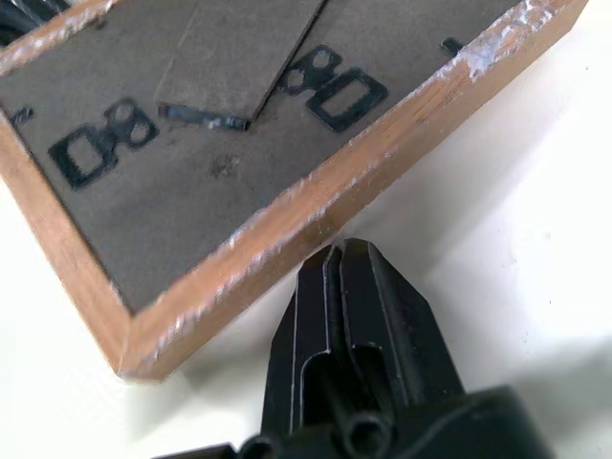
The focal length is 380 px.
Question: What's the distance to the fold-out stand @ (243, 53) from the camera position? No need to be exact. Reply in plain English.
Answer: That's 4 inches.

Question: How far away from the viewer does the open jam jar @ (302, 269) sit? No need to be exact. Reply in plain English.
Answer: I don't see an open jam jar.

